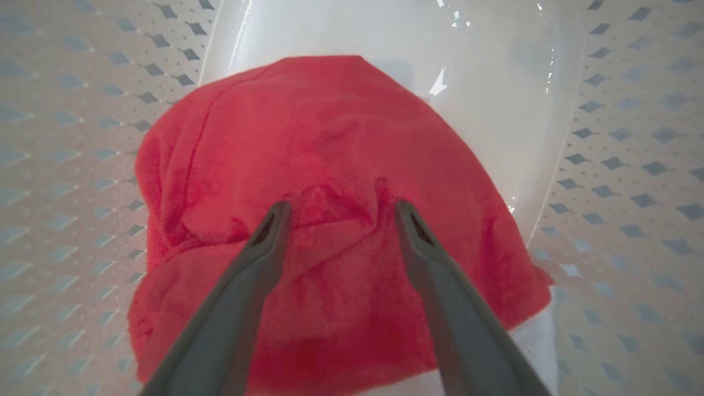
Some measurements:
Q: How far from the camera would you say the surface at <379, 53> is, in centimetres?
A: Roughly 15cm from the viewpoint.
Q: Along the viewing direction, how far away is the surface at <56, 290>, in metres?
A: Roughly 0.11m.
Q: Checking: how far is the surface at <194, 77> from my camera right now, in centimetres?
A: Maybe 15cm.
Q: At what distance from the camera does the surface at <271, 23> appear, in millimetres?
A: Roughly 151mm.
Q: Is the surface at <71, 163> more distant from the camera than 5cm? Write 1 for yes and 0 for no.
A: 1
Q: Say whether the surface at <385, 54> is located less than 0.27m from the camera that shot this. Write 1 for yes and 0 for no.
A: 1
